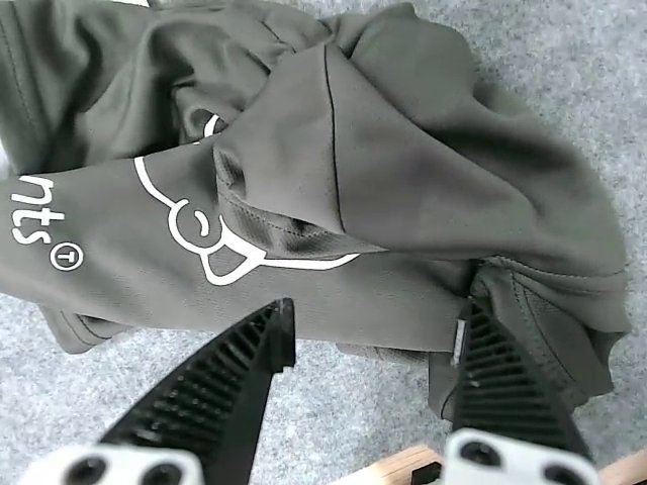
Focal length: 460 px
extra depth of pixel [510, 89] over pixel [208, 352] - 9.8 cm
measured distance pixel [94, 177] to pixel [199, 423] - 14.6 cm
pixel [398, 421] depth (from camera) - 22.5 cm
nearest to cam (pixel [57, 164]|pixel [460, 284]) - pixel [460, 284]
which farther pixel [199, 423] vs pixel [94, 177] - pixel [94, 177]
